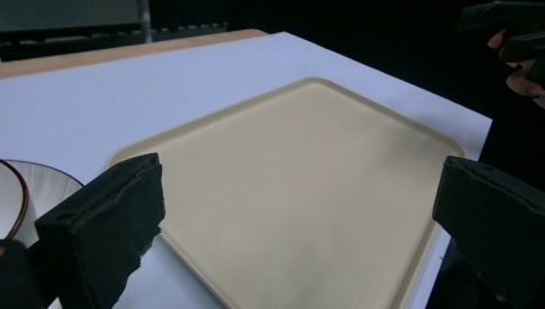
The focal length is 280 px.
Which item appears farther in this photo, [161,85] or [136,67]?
[136,67]

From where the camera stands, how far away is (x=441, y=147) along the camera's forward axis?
1.292 feet

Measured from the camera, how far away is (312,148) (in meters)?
0.338

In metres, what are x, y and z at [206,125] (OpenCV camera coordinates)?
(-0.079, -0.035, 0.332)

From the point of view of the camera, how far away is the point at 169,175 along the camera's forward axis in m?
0.262

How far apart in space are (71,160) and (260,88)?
0.896ft

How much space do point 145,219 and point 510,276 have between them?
0.091 meters

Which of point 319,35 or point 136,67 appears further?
point 319,35

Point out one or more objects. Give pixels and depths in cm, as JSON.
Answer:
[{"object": "tray", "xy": [309, 122], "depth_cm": 38.3}]

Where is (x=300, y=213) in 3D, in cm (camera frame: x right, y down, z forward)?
(2.5, 5.3, 25.5)

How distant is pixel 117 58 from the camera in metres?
0.468

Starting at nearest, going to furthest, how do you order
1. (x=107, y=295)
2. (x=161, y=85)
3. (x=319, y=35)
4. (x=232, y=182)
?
1. (x=107, y=295)
2. (x=232, y=182)
3. (x=161, y=85)
4. (x=319, y=35)

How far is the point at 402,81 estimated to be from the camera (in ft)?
1.907

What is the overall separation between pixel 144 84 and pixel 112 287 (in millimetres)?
379

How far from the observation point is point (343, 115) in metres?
0.418

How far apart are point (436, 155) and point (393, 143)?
58 millimetres

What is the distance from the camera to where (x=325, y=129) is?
37.7 cm

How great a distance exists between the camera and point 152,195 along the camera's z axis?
8.0 centimetres
